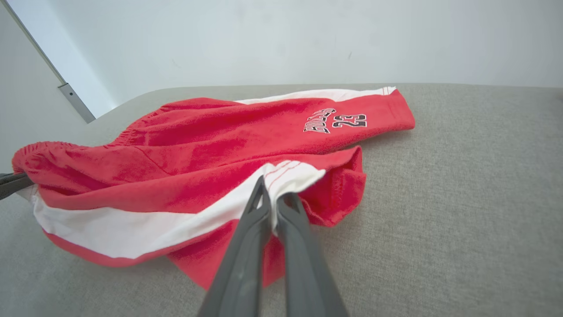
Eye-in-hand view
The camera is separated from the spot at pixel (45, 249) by 22 centimeters.
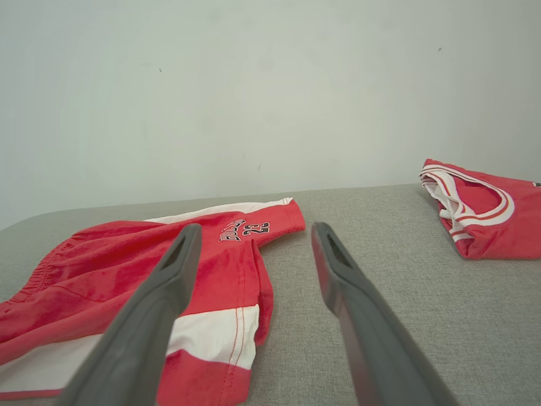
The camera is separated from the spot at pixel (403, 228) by 33 centimeters.
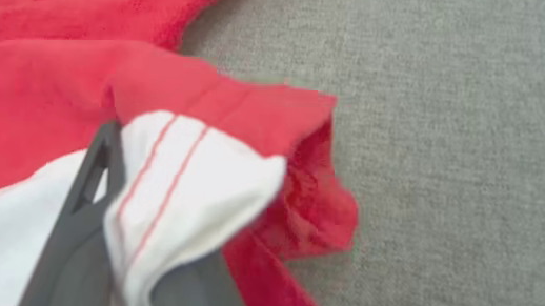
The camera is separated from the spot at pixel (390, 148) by 17 centimeters.
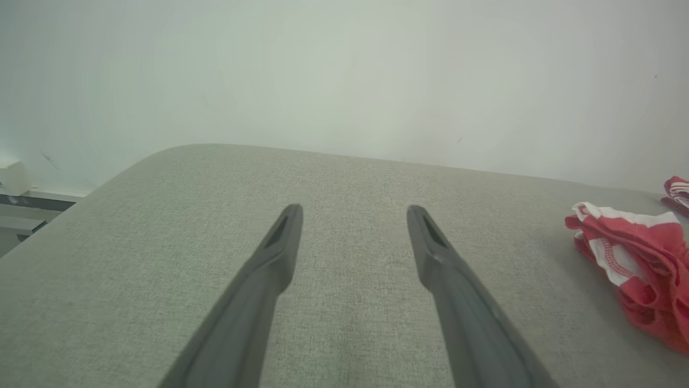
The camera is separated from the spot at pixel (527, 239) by 28 centimeters.
